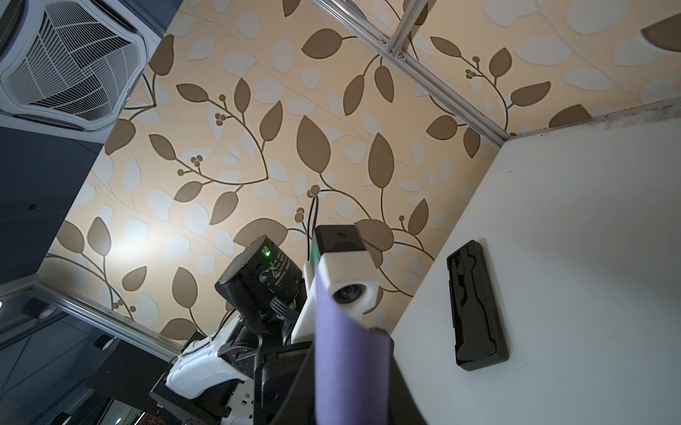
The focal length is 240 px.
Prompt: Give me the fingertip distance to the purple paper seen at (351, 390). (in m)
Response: Approximately 0.037 m.

